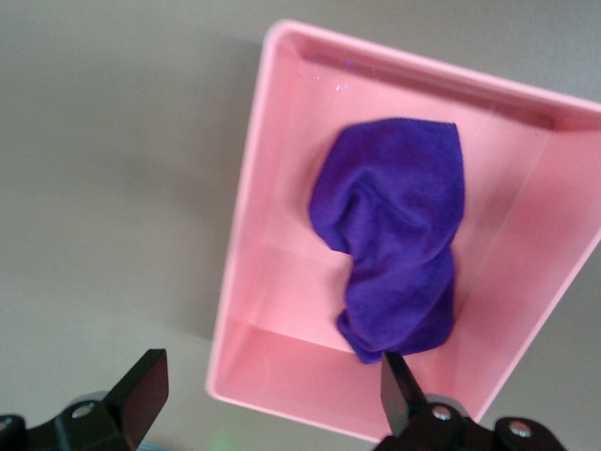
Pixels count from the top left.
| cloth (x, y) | (398, 235) |
